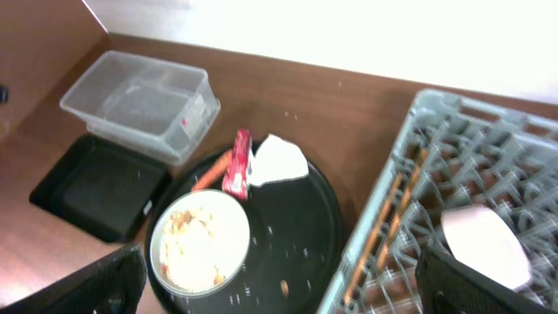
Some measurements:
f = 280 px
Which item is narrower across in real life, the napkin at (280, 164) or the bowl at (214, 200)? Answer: napkin
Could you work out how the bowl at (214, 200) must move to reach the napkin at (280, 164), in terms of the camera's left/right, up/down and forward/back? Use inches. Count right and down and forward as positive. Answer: 5.1, -2.7, 0.5
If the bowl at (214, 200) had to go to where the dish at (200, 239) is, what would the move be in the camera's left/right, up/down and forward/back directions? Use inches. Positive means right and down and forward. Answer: -0.6, 2.5, -1.7
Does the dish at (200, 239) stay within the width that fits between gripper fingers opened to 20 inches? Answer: yep
